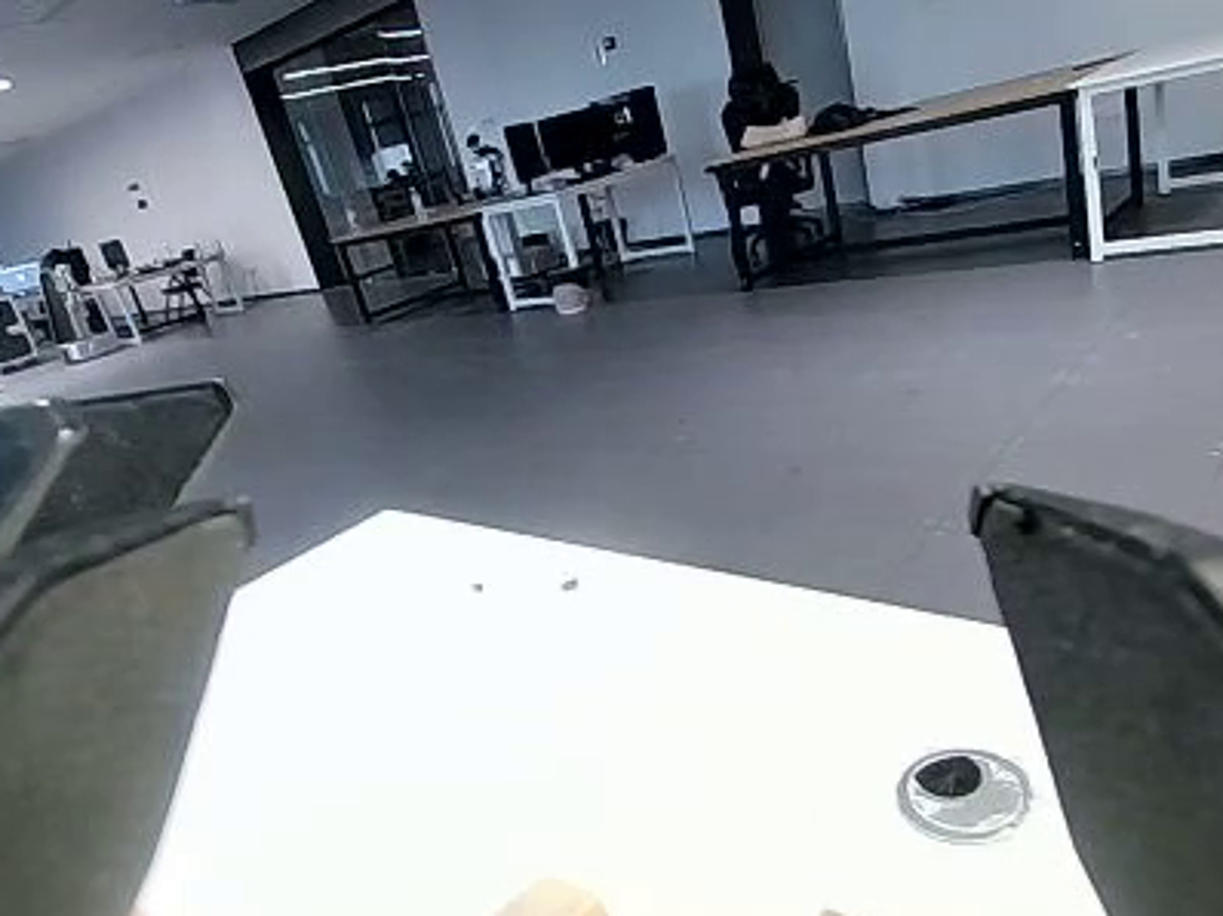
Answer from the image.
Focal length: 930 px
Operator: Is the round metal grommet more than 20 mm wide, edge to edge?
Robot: yes
